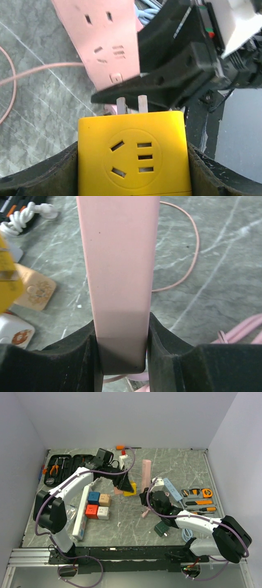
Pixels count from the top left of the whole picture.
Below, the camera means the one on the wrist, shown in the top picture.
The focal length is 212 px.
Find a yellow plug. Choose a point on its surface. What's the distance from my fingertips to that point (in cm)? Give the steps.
Where the fingertips would meet: at (137, 143), depth: about 14.9 cm
Yellow plug: at (132, 146), depth: about 11.1 cm
Ahead = object depth - fingertip depth = 11.1 - 14.9 = -3.8 cm
Right of the fingertips: about -0.1 cm
Down from the fingertips: about -0.3 cm
Total distance = sqrt(ahead^2 + right^2 + down^2) = sqrt((-3.8)^2 + (-0.1)^2 + (-0.3)^2) = 3.8 cm
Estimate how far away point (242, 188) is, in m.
0.068
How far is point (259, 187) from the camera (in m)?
0.070
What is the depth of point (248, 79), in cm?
21.1
